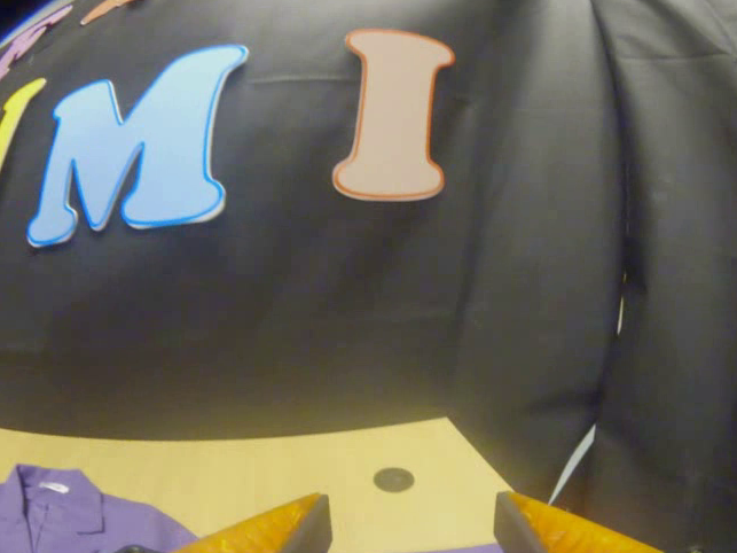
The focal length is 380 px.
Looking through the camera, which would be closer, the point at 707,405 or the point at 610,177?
the point at 707,405

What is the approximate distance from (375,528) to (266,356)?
31.3cm

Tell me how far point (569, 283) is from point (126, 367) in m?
0.742

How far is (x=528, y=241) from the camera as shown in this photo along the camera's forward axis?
55.9 centimetres

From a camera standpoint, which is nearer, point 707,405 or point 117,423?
point 707,405

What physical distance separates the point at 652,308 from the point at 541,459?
1.330ft

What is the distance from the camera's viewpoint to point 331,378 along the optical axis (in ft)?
1.819

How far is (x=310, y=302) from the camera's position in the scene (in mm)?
526

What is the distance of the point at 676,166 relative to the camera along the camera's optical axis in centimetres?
42.4

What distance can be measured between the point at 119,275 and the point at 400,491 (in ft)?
1.693

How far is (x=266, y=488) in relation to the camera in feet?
1.282

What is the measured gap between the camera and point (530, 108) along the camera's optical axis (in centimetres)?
54.1

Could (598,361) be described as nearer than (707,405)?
No

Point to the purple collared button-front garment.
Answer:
(30, 527)

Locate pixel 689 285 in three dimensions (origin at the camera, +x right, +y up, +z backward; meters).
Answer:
(0.477, 0.008, -0.400)

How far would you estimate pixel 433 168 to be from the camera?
0.535 m

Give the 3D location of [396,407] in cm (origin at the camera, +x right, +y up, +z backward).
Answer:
(4.3, -25.2, -58.8)

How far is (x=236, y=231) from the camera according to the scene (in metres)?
0.484
